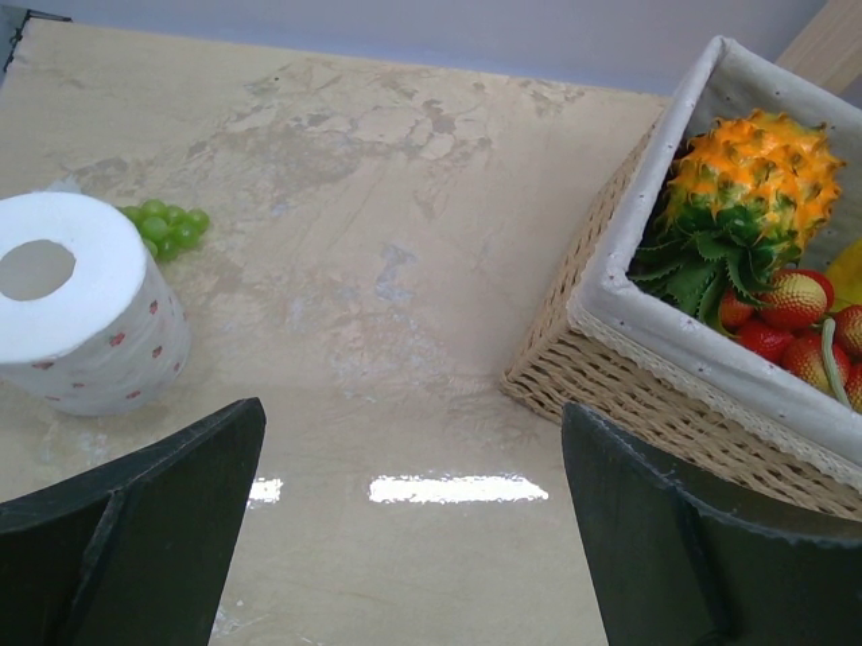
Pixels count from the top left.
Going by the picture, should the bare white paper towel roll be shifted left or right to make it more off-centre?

Left

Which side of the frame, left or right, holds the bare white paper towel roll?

Left

